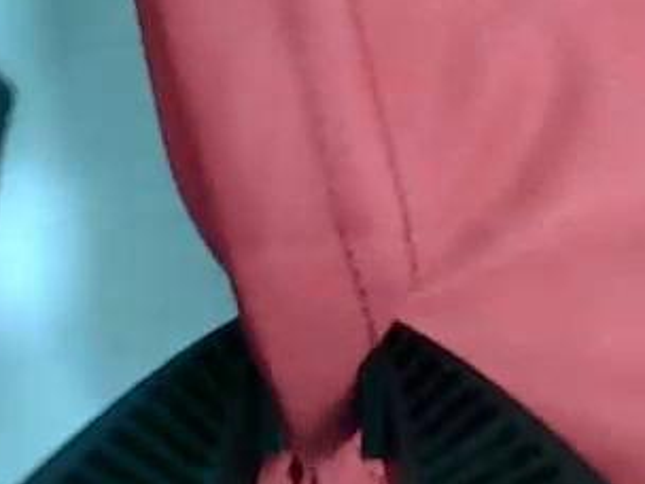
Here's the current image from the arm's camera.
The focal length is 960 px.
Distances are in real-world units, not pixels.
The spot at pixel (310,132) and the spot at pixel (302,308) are 2.4 cm apart.
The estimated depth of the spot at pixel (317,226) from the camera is 13.1 cm.
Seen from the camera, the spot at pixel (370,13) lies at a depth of 12.5 cm.
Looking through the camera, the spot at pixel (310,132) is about 12.7 cm away.
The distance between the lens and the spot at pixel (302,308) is 13.2 cm.
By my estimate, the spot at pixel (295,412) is 12.8 cm from the camera.
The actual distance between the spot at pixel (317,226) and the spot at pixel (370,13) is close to 3.0 cm.
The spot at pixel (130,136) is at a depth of 14.3 cm.
